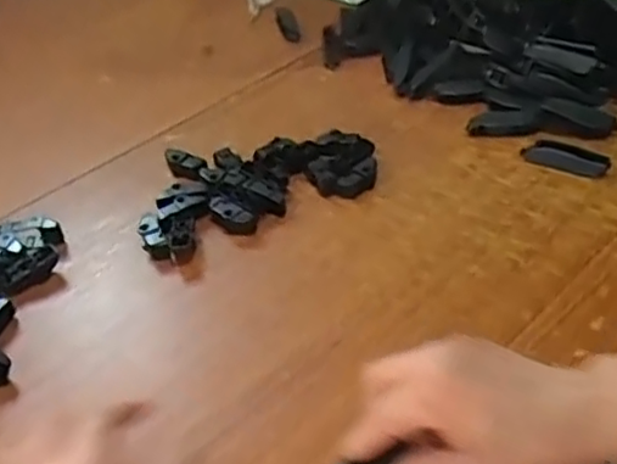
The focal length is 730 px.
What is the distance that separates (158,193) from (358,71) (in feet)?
0.896

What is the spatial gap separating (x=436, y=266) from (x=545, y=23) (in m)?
0.301

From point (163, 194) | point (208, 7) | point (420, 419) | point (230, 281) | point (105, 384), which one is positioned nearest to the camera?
point (420, 419)

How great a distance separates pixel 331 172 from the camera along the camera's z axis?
25.49 inches

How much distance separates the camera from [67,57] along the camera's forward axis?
86.6 cm

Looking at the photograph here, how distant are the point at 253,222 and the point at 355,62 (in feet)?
0.924

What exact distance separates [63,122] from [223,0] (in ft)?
0.942

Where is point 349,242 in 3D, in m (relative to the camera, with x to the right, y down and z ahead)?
(0.033, 0.009, 0.592)

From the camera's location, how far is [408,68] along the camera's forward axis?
2.552ft

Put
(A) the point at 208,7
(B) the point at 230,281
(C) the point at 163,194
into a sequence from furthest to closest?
(A) the point at 208,7 > (C) the point at 163,194 > (B) the point at 230,281

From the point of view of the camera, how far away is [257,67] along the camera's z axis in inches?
32.76

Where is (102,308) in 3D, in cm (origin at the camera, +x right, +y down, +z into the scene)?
(-16.0, 6.0, 56.6)

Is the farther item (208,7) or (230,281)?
(208,7)

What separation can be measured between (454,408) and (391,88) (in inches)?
18.23

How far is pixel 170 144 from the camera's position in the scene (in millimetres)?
716

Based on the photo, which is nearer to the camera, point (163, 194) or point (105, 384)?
point (105, 384)

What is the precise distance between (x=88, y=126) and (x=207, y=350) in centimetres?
35.8

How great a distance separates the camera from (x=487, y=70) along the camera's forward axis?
2.388ft

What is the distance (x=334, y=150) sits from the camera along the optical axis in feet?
2.213

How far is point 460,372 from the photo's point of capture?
1.205 ft

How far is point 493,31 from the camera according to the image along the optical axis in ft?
2.461

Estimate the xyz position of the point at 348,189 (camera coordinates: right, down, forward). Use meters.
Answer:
(0.035, -0.037, 0.639)

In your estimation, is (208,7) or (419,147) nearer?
(419,147)
